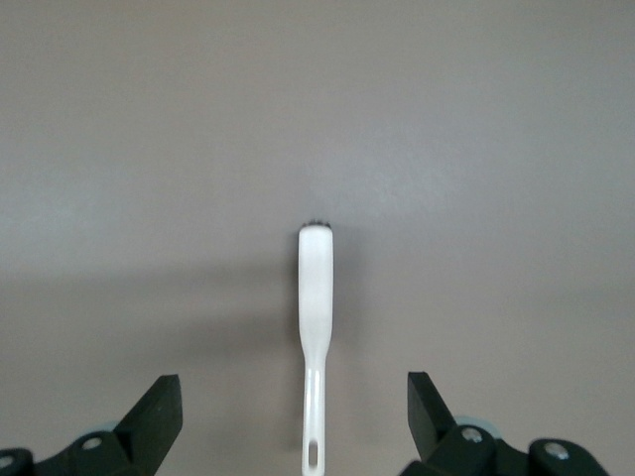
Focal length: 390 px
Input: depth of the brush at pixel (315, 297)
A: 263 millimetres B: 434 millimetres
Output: B
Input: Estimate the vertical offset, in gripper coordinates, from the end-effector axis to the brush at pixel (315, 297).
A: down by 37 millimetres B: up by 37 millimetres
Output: A
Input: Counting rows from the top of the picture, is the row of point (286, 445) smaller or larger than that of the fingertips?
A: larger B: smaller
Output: A
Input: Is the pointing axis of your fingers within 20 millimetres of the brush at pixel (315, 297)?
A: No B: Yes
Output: A
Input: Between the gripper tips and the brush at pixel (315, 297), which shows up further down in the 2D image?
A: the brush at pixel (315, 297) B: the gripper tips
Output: B
